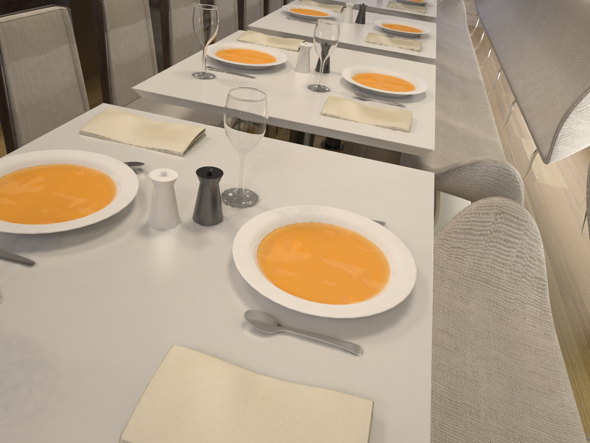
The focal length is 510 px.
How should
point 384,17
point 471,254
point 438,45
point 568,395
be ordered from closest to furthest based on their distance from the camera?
point 568,395
point 471,254
point 384,17
point 438,45

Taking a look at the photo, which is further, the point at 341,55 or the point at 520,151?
the point at 520,151

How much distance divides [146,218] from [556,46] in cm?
246

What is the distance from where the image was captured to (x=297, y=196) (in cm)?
112

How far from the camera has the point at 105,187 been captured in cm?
102

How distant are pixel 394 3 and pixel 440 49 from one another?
20.3 inches

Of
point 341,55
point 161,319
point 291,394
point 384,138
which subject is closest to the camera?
point 291,394

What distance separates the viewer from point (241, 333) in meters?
0.75

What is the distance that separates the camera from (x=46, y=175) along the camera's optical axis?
1030 mm

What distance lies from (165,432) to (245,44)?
1.75m

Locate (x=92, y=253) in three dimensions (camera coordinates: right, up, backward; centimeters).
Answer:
(-34, -9, -87)

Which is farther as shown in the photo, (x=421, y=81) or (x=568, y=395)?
(x=421, y=81)

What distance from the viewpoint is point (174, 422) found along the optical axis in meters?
0.59

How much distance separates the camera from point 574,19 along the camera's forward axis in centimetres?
246

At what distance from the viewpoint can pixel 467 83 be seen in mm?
3276

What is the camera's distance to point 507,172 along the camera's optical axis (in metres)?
1.64

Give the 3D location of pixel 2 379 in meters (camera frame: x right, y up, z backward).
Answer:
(-0.36, -0.22, -0.63)

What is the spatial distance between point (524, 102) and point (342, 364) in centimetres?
208

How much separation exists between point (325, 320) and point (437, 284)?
610 mm

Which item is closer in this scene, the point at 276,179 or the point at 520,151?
the point at 276,179

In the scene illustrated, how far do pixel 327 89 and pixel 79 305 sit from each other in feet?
4.10

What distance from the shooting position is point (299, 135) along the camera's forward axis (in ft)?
6.62

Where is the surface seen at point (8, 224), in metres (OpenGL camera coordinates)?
(-0.48, -0.04, -0.85)
